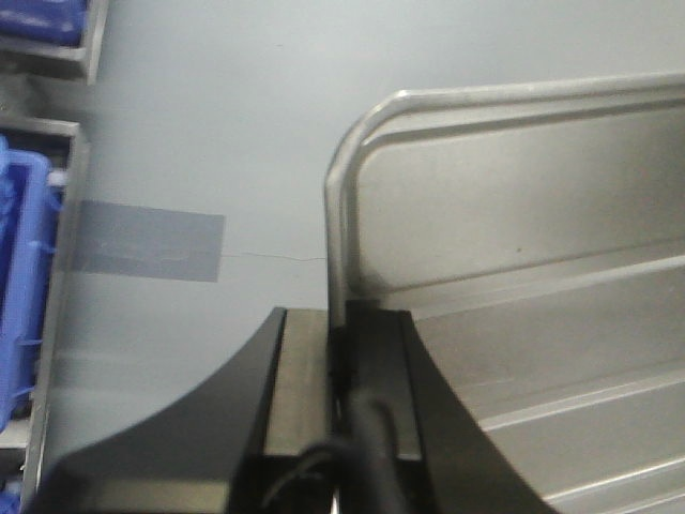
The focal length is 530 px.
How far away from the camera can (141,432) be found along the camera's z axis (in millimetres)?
67

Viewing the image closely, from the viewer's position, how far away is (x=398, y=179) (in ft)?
0.450

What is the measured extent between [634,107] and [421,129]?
0.074 m

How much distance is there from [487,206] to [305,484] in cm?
9.7

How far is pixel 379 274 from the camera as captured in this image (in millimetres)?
136

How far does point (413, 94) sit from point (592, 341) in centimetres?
11.6

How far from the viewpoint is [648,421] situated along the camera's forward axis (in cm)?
20.4

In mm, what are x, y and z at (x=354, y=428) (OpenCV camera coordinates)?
(3, 29, 75)

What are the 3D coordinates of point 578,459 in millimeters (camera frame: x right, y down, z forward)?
(95, 89, 201)

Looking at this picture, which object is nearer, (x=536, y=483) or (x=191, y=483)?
(x=191, y=483)

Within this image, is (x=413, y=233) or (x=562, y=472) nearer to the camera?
(x=413, y=233)

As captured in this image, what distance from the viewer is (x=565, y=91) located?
14.9 centimetres

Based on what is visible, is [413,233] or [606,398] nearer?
[413,233]

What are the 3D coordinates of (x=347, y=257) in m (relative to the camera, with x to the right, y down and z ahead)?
(0.004, 0.007, 0.131)

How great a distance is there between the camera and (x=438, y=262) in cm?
14.4

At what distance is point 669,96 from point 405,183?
0.304 feet

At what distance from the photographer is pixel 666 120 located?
16.5 cm

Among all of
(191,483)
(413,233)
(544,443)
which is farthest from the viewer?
(544,443)

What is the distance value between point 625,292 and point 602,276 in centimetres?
1.7

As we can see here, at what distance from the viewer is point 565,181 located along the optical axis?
158mm

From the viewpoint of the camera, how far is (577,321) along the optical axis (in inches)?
7.10

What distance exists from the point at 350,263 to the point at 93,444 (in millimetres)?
78

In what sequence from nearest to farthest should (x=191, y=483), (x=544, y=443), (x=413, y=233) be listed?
1. (x=191, y=483)
2. (x=413, y=233)
3. (x=544, y=443)
